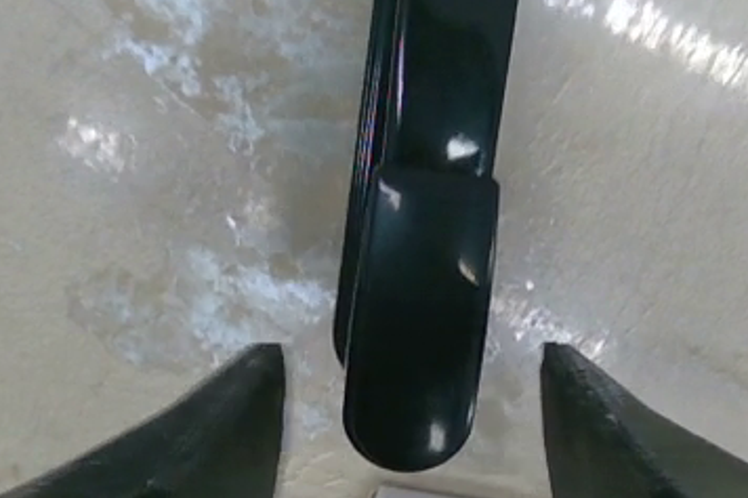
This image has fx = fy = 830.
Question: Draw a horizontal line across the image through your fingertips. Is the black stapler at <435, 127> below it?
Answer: no

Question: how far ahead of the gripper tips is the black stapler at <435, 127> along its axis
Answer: 4.2 centimetres

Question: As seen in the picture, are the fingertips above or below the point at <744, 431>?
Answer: above

